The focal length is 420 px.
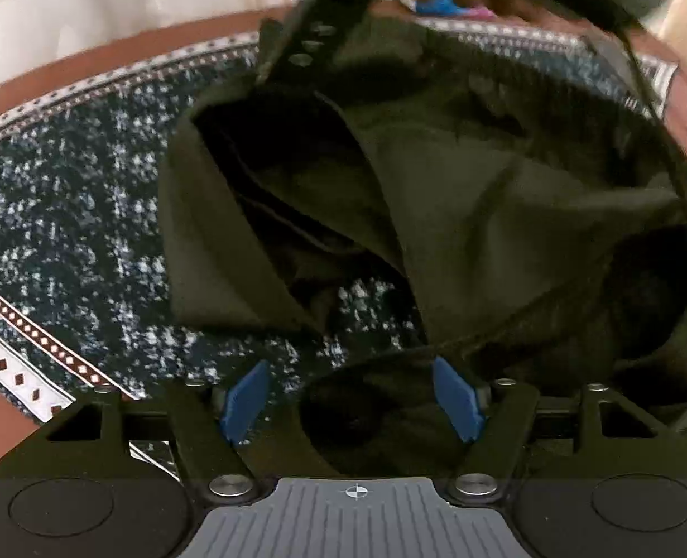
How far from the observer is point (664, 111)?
1.162 ft

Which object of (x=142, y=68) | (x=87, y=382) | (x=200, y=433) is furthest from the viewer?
(x=142, y=68)

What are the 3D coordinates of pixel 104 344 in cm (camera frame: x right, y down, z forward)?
(-13.5, 3.8, 20.5)

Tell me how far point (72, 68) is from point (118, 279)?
0.288 meters

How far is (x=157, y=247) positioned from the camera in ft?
0.775

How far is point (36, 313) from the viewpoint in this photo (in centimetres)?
20.6

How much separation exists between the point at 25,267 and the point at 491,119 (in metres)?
0.345

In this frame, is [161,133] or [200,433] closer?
[200,433]

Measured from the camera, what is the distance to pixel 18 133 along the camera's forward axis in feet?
0.905

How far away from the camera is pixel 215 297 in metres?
0.217

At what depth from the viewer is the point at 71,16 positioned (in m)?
0.338

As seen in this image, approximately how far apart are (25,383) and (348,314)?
7.88 inches

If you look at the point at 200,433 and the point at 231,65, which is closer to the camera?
the point at 200,433

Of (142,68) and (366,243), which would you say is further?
(142,68)

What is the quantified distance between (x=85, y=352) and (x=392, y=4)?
457mm

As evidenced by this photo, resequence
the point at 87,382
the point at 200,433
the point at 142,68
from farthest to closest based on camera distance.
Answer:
the point at 142,68 → the point at 87,382 → the point at 200,433

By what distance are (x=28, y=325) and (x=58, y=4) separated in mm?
388

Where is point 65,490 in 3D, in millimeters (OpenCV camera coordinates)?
(-44, 34, 49)

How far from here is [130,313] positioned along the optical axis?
0.216 metres

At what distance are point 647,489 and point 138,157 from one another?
0.317 m

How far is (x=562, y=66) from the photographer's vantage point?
14.26 inches

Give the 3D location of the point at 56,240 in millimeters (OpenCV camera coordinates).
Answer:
(-192, -24, 228)

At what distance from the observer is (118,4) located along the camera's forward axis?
1.164 ft
